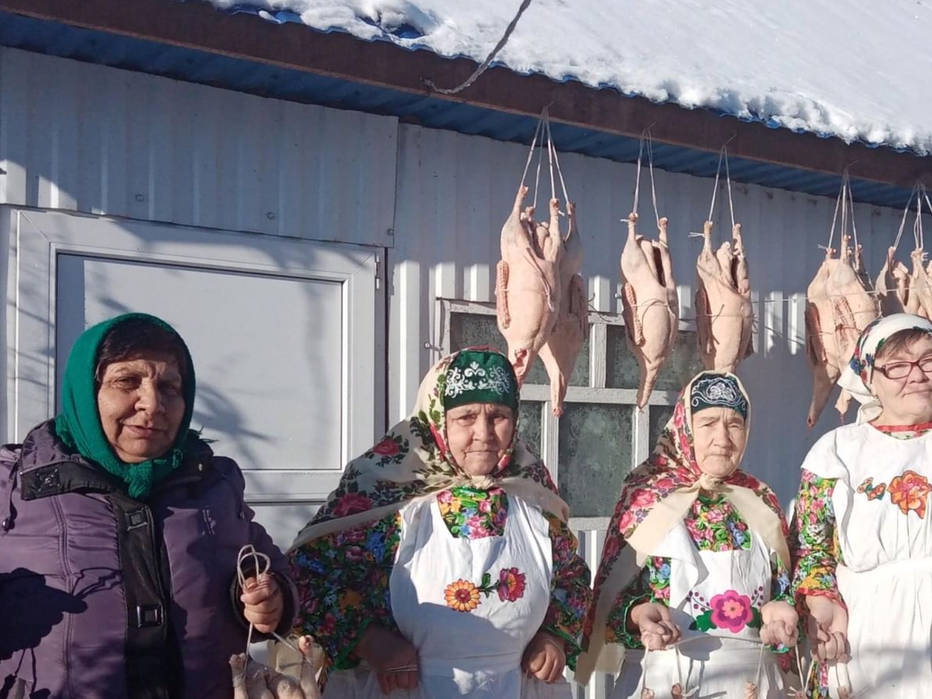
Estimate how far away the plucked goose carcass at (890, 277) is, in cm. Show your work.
Edge pixels: (891, 246), (884, 315)
Actual size ≈ 26.2 cm
Size in the image = sqrt((891 - 884)^2 + (315 - 246)^2) = 69 px
Focal length ≈ 1210 px
Depth = focal length * actual size / size in the image = 1210 * 26.2 / 69 = 459.4 cm
